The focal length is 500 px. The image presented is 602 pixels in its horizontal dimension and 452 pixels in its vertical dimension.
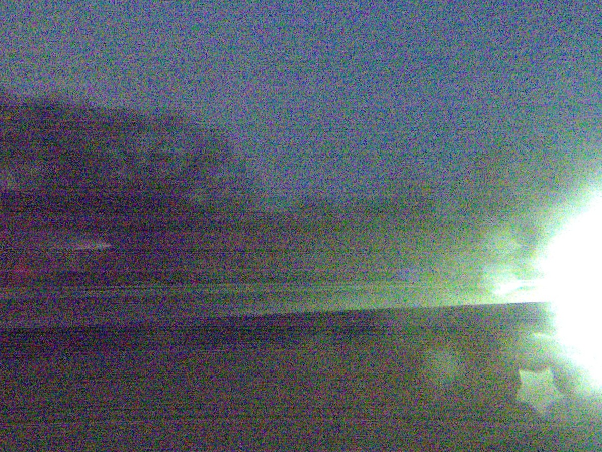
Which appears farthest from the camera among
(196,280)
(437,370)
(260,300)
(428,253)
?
(428,253)

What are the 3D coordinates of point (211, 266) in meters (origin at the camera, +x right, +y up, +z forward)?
(-5.35, -2.33, 29.43)

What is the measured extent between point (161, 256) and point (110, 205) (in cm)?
386

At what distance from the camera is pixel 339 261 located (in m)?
34.7

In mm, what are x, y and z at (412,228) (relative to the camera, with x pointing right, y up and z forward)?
(8541, -200, 38629)

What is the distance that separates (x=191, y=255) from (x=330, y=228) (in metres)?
10.3

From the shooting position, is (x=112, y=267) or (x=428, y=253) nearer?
(x=112, y=267)

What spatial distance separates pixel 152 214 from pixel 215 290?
536cm

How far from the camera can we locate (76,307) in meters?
20.1

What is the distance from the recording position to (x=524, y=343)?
4886 millimetres

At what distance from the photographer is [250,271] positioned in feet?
101

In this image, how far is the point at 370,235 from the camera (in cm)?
3631

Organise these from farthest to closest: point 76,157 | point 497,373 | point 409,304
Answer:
point 76,157 → point 409,304 → point 497,373

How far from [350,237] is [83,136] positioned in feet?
67.4

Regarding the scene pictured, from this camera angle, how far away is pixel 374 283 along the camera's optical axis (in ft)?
110

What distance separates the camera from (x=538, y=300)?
8.52 meters

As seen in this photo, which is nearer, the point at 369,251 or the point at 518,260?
the point at 369,251

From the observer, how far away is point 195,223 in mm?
28649

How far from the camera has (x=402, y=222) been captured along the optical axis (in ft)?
124

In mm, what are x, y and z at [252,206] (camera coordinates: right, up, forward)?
(-3034, 1172, 31160)

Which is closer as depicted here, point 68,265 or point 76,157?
point 68,265

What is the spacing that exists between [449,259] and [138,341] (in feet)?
127

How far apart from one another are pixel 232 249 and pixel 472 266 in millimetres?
22380
